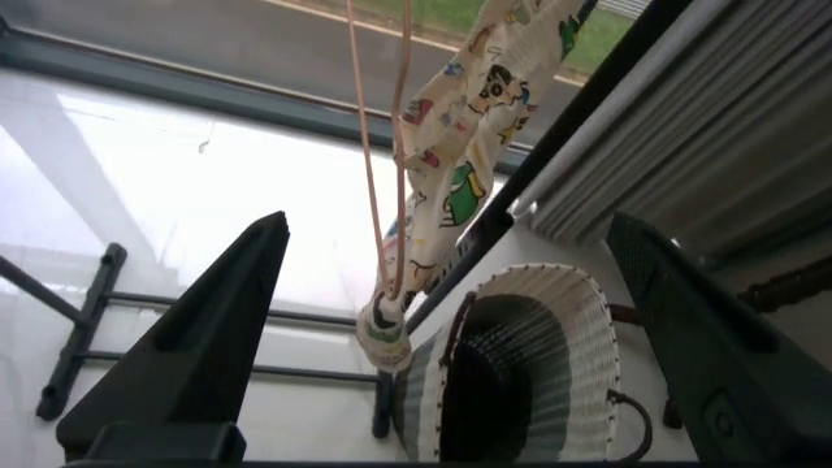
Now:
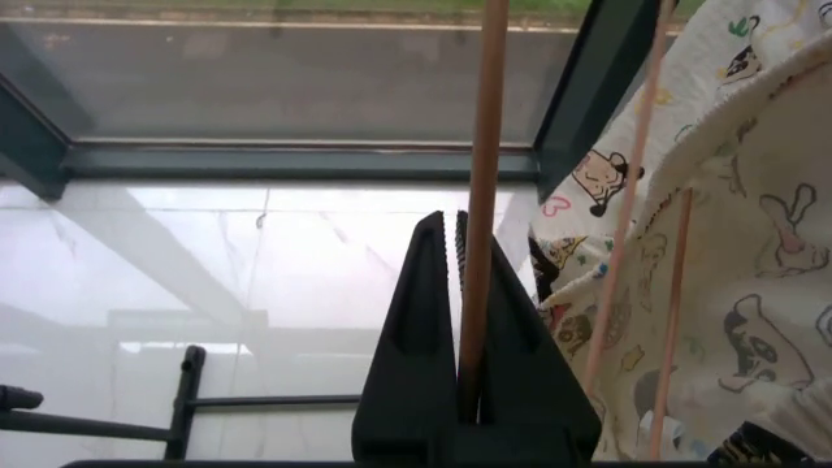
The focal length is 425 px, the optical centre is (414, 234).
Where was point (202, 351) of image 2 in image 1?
[123, 250]
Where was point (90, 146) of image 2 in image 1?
[29, 37]
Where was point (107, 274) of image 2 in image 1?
[27, 166]
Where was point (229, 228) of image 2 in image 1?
[166, 147]
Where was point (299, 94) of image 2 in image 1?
[260, 34]
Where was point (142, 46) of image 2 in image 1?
out of view
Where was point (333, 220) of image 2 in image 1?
[270, 159]
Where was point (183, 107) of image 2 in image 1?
[143, 20]
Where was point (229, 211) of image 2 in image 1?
[168, 131]
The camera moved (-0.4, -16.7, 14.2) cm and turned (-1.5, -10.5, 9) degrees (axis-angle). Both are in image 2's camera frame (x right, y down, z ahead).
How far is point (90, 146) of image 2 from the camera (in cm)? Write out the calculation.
Same point in image 1: (29, 37)
Lens distortion: too large to triangulate
Depth ≈ 112.5 cm
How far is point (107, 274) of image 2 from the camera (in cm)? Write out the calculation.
Same point in image 1: (27, 166)
Lens distortion: too large to triangulate
Depth ≈ 107.3 cm
